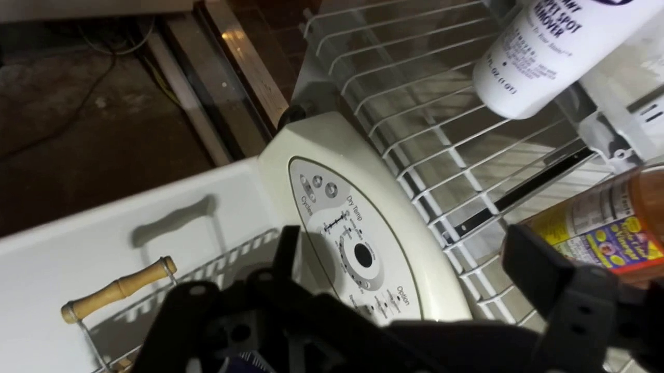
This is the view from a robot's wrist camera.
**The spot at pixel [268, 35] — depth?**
71.3 in from the camera.

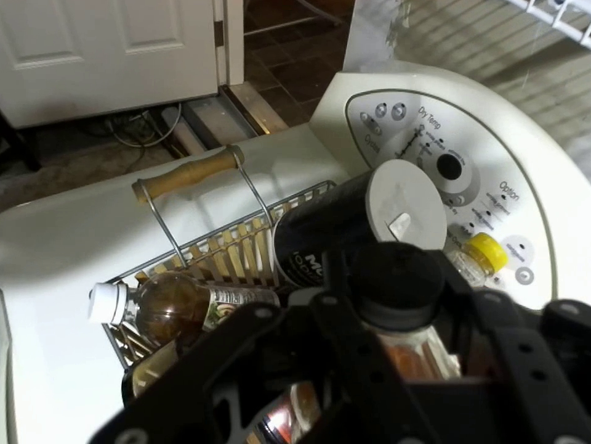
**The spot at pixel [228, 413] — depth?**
3.9 in from the camera.

